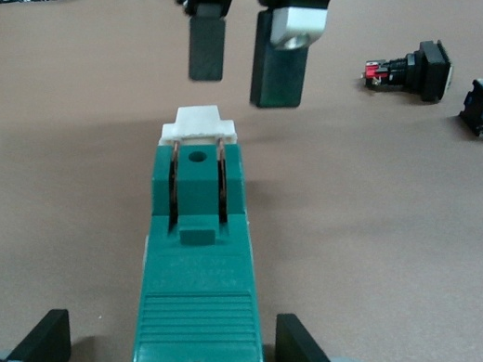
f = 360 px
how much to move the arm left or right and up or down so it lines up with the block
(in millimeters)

right by 11, then up by 35

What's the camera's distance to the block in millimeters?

135

